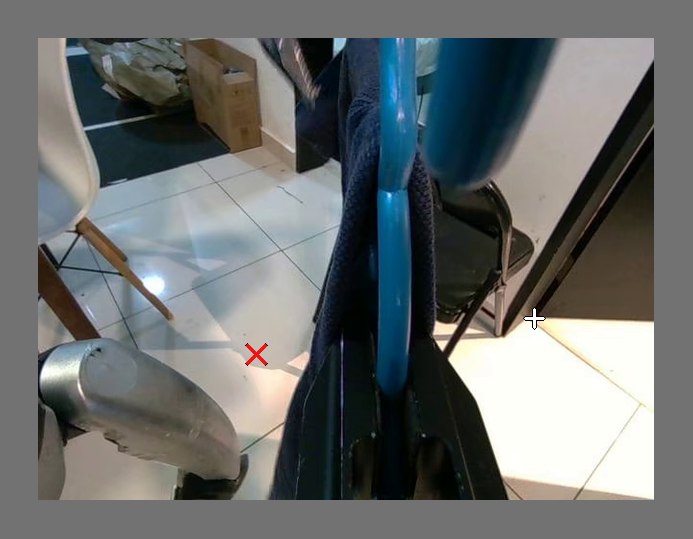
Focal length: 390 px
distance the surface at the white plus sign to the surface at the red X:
82.5 cm
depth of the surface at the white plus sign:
115.7 cm
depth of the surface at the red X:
108.8 cm
